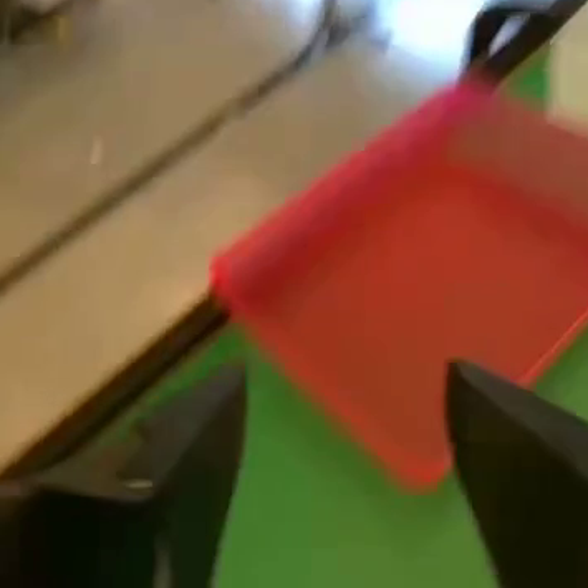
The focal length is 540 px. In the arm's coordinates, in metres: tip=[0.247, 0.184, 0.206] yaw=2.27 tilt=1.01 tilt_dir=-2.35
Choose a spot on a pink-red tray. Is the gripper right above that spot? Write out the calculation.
Pink-red tray: at (456, 249)
Where the gripper would land: (376, 581)
Offset right in the image ≈ 0.080 m
Offset up in the image ≈ 0.216 m
Image right, in the arm's axes = (cos(yaw), sin(yaw)) = (cos(2.27), sin(2.27)) = (-0.644, 0.765)
Image up, in the arm's axes = (-sin(yaw), cos(yaw)) = (-0.765, -0.644)
Move = offset right × image right + offset up × image up = 0.080 × (-0.644, 0.765) + 0.216 × (-0.765, -0.644) = (-0.217, -0.078) m
Target = tip + move = (0.247, 0.184) + (-0.217, -0.078) = (0.030, 0.106) m
Length of the move = √((-0.217)² + (-0.078)²) = 0.231 m
Lined up (within 0.02 m)? 0.231 ≥ 0.02, so no
